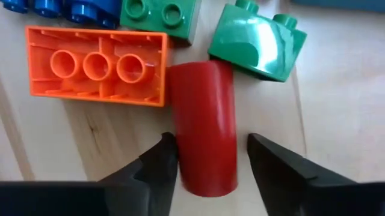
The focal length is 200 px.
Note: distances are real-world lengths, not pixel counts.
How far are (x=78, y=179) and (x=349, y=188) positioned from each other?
0.138 metres

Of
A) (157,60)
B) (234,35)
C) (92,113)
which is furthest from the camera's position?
(92,113)

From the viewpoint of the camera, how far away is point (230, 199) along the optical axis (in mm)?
116

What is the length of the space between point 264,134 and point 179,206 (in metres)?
0.068

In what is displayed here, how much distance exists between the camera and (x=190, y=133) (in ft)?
0.277

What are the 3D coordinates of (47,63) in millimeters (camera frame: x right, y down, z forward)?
(-70, -22, 91)

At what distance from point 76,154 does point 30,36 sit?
70 millimetres

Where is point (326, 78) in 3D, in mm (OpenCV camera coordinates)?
(67, -16, 99)

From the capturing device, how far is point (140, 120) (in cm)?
11.2

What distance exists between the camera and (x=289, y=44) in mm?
72

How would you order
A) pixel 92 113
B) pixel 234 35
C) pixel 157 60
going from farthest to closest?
pixel 92 113
pixel 157 60
pixel 234 35

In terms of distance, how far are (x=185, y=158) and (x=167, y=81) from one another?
0.118ft

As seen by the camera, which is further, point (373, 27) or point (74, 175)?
point (74, 175)

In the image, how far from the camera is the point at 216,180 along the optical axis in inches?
3.37

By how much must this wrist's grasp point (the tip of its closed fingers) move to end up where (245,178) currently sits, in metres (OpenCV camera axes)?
(0.018, 0.021, 0.004)

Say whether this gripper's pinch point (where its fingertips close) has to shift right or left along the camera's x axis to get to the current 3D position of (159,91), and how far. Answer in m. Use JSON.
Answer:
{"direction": "left", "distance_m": 0.027}

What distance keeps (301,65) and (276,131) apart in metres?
0.037

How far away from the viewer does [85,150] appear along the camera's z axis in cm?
11.9

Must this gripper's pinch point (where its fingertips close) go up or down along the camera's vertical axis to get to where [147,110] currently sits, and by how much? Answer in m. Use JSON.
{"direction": "up", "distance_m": 0.018}

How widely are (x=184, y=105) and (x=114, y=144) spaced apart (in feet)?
0.194

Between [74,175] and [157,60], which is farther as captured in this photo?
[74,175]

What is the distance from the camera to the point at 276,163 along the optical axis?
7.4 cm

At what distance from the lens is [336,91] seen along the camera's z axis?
0.100 m

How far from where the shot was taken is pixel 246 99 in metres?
0.105

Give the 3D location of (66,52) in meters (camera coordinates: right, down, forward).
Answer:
(-0.058, -0.026, 0.087)

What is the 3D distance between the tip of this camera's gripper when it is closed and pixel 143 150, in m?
0.043
